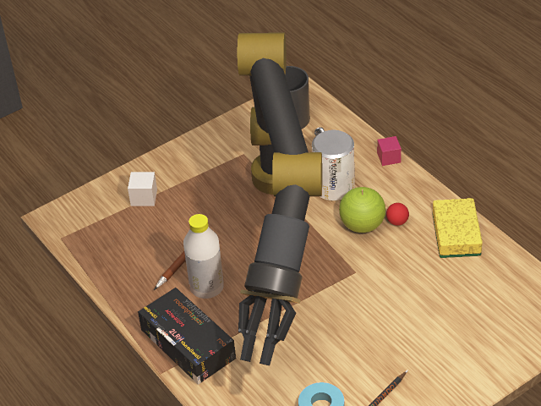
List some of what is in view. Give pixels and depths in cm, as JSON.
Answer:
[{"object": "block", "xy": [142, 189], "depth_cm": 227.9}]

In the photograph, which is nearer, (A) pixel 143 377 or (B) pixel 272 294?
(B) pixel 272 294

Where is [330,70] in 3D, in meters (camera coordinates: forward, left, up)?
(4.020, -0.186, 0.413)

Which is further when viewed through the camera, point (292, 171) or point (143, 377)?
point (143, 377)

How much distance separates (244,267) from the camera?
218.9 centimetres

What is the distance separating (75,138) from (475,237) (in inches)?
76.44

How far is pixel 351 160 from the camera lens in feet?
7.36

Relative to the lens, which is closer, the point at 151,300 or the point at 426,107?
the point at 151,300

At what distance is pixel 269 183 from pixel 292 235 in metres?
0.41

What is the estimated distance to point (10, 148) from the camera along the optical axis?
3.84 metres

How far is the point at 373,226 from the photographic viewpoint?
2.20m

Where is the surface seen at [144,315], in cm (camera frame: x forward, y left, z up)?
(206.0, 20.2, -18.1)

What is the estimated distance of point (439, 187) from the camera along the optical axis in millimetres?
2305

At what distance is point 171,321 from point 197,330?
0.05 meters

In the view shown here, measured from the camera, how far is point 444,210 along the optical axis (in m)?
2.22

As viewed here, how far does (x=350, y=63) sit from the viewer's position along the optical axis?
13.250 feet

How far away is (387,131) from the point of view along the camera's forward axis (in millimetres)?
3802

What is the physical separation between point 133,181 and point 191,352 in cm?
41.6
